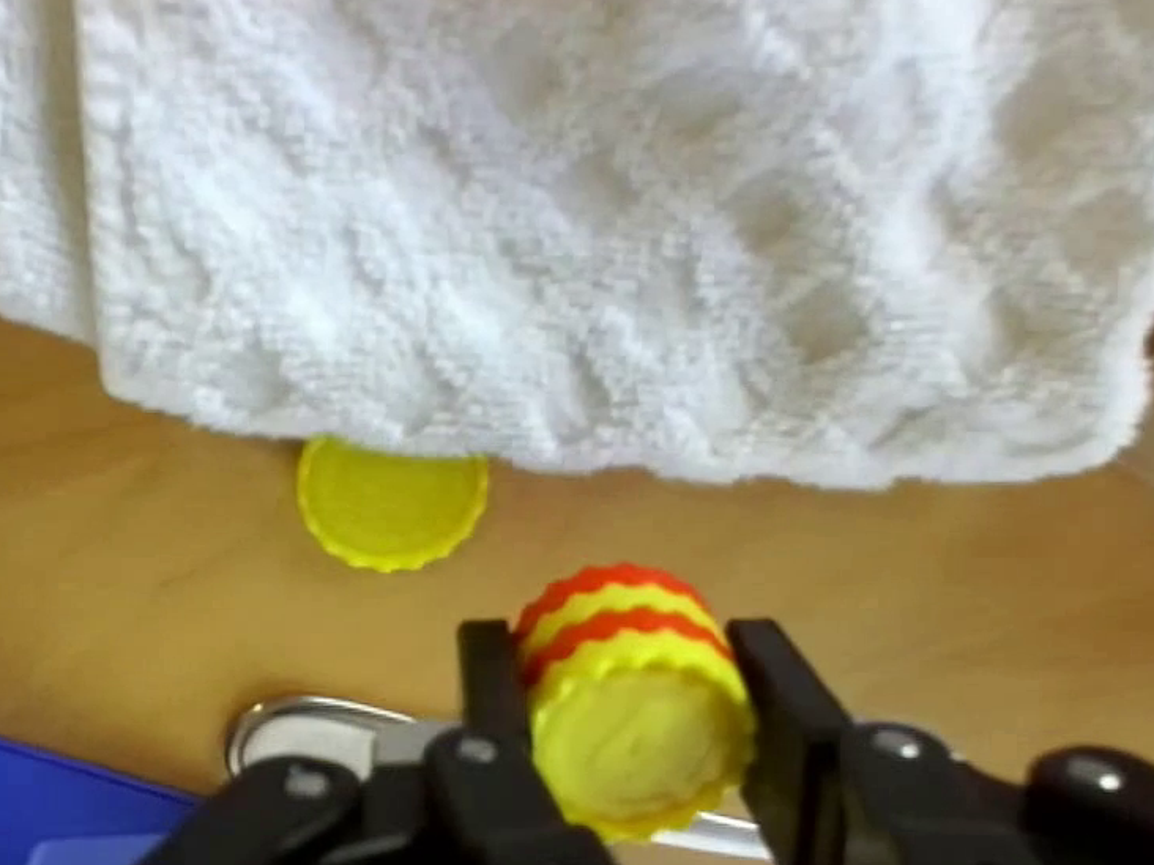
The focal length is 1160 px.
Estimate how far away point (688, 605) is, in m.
0.16
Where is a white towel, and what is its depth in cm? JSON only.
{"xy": [601, 245], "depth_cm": 16.3}
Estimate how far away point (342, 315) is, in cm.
15.9
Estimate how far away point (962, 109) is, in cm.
15.6
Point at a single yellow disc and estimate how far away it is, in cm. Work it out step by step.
Position in the image: (391, 514)
Opposite edges: (296, 498), (478, 521)
Size in the image = √((478 − 296)² + (521 − 498)²) = 183 px
Real size ≈ 3.1 cm
Distance = focal length × real size ÷ size in the image = 1160 × 3.1 ÷ 183 = 19.7 cm
